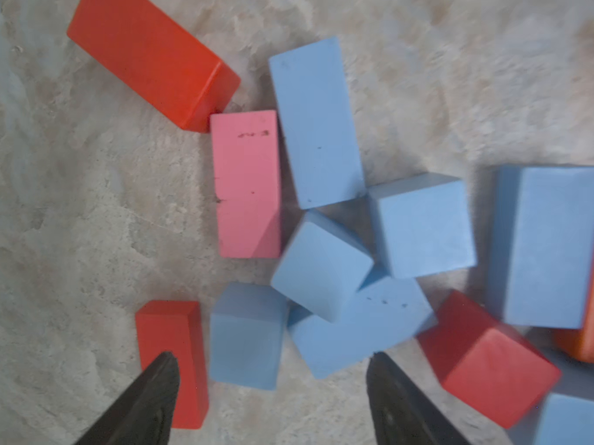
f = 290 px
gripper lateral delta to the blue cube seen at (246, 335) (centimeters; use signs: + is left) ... 1
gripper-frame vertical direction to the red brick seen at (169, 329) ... down
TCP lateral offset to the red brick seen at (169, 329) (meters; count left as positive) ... 0.05
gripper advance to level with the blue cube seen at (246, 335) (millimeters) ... 19
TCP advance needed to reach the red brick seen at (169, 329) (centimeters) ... 3
